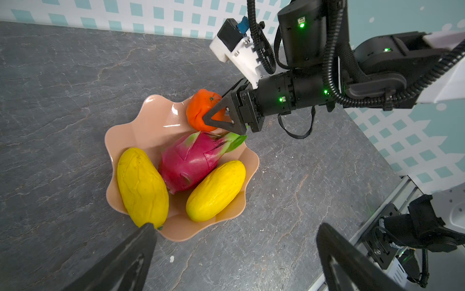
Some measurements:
Q1. how much do we shift the wrist sideways to center the fingers on the bowl at pixel [160, 124]
A1. Left 5.7 inches.

Q2. what sideways move puts the gripper in line with the dragon fruit at pixel [191, 158]?
A2. Left 2.5 inches.

Q3. Compute the distance along the gripper's forward axis from the finger tips to the dragon fruit at pixel [191, 158].
A3. 6.0 inches.

Q4. Compute the distance along the gripper's forward axis from the finger tips to the bowl at pixel [160, 124].
A4. 9.5 inches.

